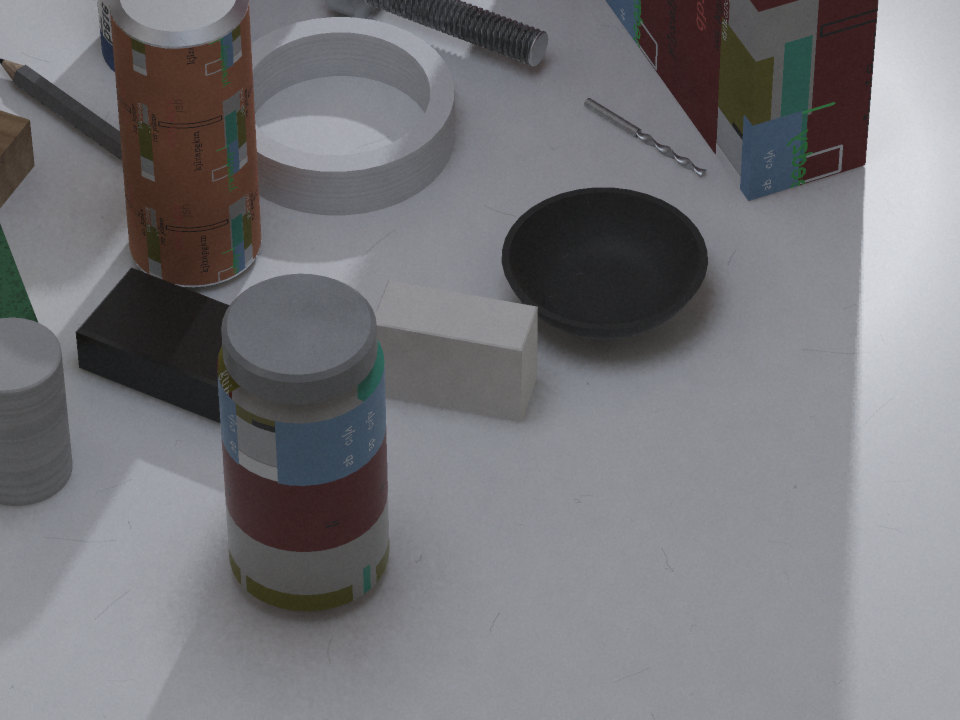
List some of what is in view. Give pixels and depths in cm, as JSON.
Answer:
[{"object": "can", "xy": [187, 137], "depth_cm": 169.4}]

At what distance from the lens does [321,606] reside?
162.4 cm

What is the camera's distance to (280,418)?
5.104 feet

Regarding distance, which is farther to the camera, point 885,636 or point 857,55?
point 857,55

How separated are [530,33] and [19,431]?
12.42 inches

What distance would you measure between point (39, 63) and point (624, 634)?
40.0 cm

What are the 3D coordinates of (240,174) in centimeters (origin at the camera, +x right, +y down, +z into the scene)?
(-9.4, -7.2, 172.1)

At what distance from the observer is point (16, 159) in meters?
1.789

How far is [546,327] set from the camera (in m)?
1.739

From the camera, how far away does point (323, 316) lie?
1.565m

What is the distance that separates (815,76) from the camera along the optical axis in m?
1.757

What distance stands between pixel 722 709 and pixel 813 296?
0.220 metres

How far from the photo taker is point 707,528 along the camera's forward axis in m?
1.662

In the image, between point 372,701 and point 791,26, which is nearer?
point 372,701

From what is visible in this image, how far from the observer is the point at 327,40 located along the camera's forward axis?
1.832m

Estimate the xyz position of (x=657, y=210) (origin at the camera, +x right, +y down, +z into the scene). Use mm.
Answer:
(71, -60, 1756)

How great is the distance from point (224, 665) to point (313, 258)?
0.218 metres
